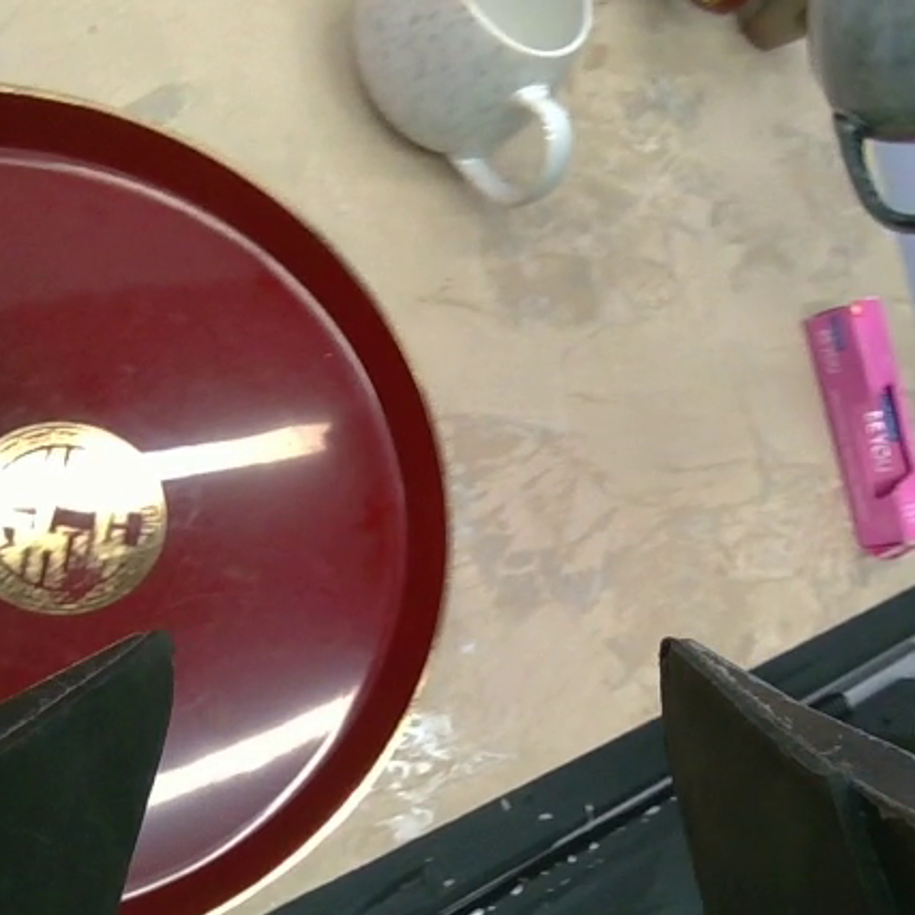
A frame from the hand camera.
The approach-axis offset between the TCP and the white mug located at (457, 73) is 0.289 m.
